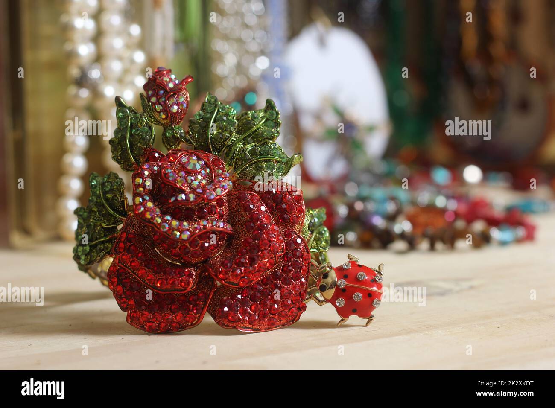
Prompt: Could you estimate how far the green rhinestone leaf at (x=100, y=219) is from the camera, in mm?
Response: about 270 mm

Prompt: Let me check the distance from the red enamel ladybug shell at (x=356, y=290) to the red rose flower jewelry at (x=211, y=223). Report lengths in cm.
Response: about 4.5 cm

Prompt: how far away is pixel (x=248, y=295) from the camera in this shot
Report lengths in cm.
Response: about 25.8 cm

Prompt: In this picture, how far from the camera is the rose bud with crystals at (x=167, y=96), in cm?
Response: about 26.3 cm

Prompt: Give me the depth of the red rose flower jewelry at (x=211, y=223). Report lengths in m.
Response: about 0.253 m

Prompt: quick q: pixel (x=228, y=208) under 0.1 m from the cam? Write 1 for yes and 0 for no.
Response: 0

